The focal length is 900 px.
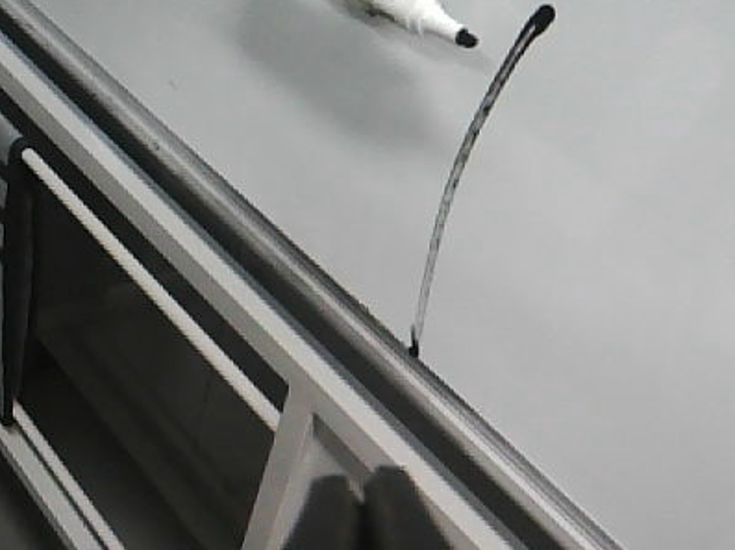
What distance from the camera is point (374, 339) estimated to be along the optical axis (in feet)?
1.344

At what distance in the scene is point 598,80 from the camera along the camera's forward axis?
11.69 inches

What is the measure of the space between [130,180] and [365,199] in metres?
0.201

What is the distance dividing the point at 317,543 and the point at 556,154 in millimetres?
245

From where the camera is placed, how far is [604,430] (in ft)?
1.089

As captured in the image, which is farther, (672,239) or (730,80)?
(672,239)

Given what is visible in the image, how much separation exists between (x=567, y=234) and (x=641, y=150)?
4.2cm

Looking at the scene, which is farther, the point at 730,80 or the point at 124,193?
the point at 124,193

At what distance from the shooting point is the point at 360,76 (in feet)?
1.228

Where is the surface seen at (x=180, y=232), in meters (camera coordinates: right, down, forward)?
(-0.105, -0.024, 0.510)

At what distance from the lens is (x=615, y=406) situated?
0.326 meters

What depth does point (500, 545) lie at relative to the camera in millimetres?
395

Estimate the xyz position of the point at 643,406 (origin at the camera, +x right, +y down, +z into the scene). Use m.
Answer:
(0.097, 0.046, 0.317)

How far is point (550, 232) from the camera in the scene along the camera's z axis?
326mm

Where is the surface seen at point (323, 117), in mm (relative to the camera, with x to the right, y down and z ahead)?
(-19, -69, 397)

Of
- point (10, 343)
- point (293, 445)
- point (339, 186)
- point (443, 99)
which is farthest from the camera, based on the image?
point (10, 343)

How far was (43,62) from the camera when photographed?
0.583m

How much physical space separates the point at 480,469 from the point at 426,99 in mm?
156

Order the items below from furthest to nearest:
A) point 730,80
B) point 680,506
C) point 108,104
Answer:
point 108,104
point 680,506
point 730,80

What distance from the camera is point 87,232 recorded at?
63.1cm

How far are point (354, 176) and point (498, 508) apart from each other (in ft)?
0.518

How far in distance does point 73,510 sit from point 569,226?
1.950ft

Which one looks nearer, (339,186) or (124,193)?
(339,186)
